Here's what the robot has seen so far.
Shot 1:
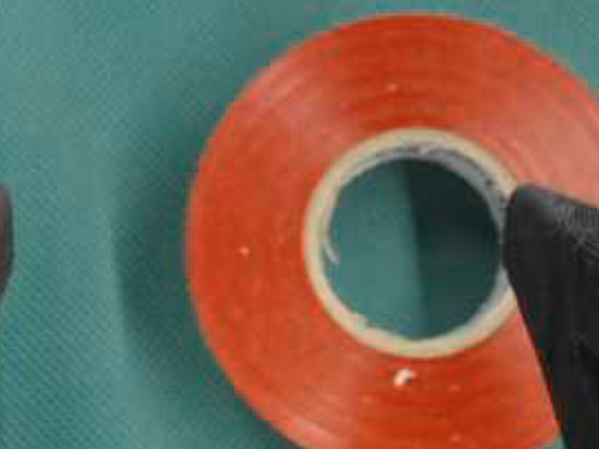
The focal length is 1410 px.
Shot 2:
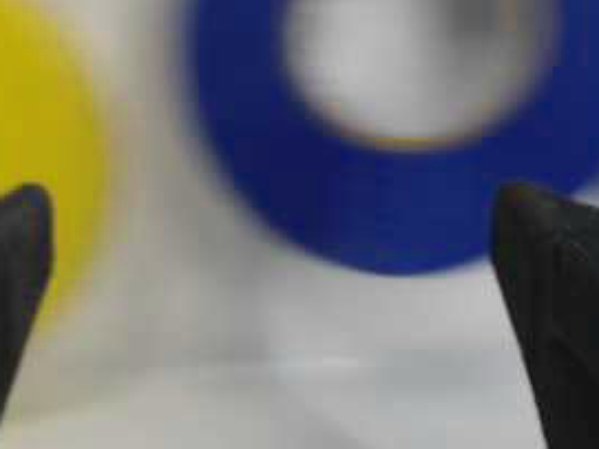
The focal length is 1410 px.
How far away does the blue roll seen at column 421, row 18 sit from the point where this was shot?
0.23 metres.
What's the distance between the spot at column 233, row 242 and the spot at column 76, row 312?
0.03 metres.
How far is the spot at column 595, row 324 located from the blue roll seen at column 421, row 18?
0.11 metres.
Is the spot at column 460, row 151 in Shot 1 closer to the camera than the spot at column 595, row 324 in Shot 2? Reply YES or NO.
NO.
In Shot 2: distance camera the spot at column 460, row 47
0.22 metres.
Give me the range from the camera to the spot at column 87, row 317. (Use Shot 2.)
0.24 metres.
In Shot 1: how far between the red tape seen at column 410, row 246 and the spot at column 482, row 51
0.04 metres.
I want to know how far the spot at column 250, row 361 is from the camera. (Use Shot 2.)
0.24 metres.
